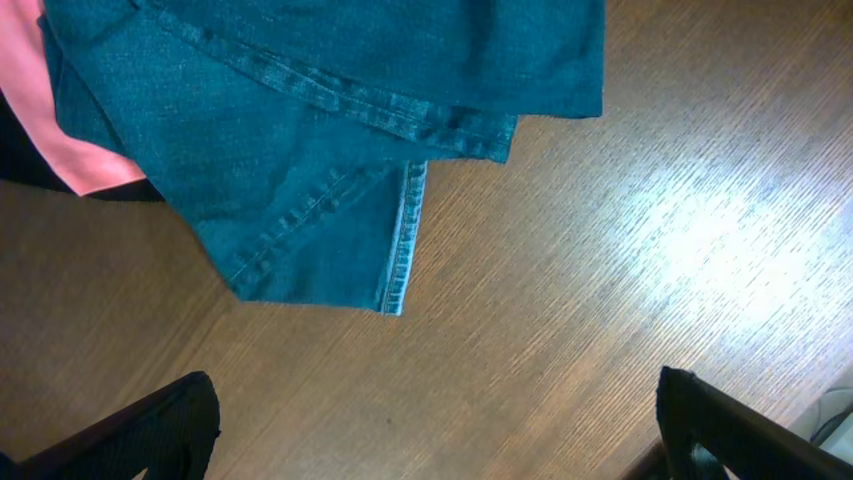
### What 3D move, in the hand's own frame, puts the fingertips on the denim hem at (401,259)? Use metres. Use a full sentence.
In gripper coordinates, the offset from the fingertips to the denim hem at (401,259) is 0.015 m to the left, 0.060 m down and 0.183 m forward.

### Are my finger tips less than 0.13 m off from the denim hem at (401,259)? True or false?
false

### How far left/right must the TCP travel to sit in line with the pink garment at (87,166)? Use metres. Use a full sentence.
The left/right gap between the gripper fingers and the pink garment measures 0.185 m to the left.

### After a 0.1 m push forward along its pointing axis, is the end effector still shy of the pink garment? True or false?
true

